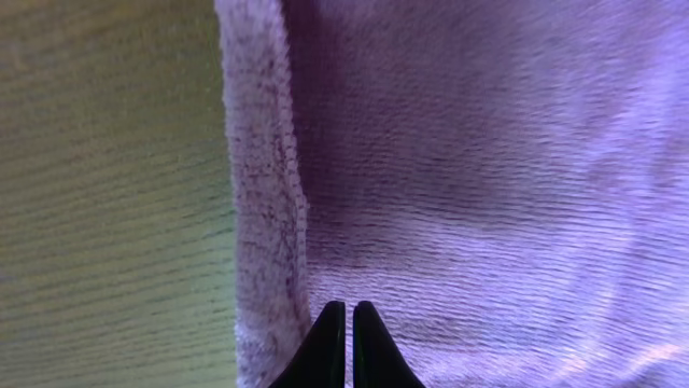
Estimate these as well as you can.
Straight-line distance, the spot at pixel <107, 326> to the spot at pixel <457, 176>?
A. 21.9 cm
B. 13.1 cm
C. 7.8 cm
B
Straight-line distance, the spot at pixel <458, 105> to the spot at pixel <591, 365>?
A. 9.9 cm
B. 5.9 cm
A
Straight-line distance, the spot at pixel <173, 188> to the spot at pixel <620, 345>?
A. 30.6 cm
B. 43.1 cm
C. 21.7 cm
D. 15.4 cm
D
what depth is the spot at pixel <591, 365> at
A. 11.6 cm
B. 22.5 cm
A
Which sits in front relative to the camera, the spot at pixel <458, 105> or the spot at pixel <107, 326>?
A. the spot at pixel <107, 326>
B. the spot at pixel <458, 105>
B
